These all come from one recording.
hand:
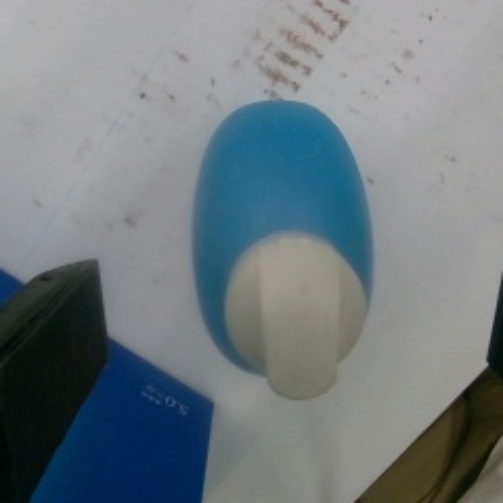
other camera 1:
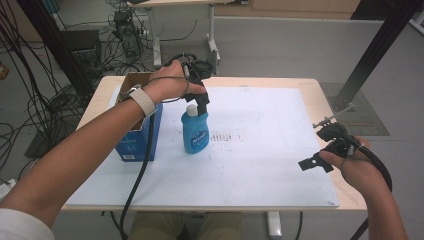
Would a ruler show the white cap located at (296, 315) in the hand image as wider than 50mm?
No.
